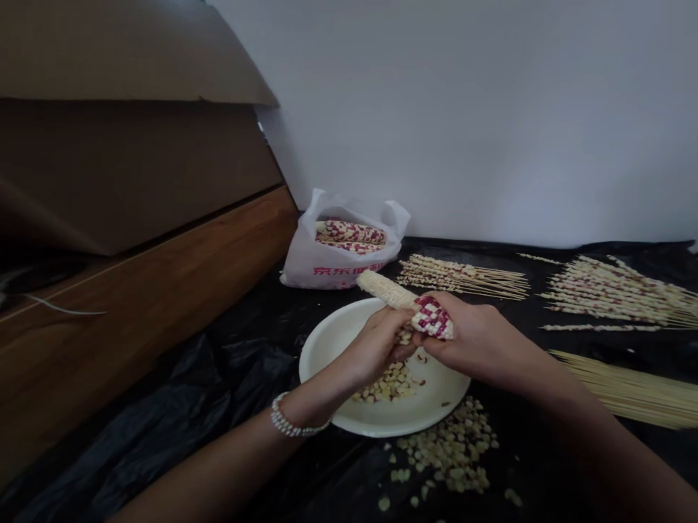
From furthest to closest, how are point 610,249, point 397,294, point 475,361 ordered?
point 610,249
point 397,294
point 475,361

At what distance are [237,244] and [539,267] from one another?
0.63 m

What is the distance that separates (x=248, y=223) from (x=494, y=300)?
0.53 meters

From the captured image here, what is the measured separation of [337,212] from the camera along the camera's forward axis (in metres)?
0.56

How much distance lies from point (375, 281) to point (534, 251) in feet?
1.57

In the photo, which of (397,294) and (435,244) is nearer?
(397,294)

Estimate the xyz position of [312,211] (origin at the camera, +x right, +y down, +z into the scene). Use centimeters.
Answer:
(-5.2, -9.9, 35.5)

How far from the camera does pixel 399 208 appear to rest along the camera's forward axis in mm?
421

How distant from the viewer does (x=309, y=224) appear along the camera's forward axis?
1.162ft

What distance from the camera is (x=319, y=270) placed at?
407 mm

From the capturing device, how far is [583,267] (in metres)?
0.40

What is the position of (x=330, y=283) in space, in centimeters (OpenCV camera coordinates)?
(-3.3, 5.7, 45.6)

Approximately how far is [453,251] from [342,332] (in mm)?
375

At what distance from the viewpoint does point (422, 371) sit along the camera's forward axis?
0.30 metres

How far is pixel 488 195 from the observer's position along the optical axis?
0.48 meters

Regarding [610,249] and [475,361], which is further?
[610,249]

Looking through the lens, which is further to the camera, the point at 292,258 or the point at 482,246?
the point at 482,246

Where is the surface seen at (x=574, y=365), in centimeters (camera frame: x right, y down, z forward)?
(30.4, 18.8, 25.5)

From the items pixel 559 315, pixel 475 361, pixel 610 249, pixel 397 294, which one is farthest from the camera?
pixel 610 249

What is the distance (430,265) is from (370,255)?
0.16 m

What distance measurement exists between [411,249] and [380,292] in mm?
338

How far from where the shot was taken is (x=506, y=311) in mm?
363

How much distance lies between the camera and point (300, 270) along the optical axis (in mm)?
421
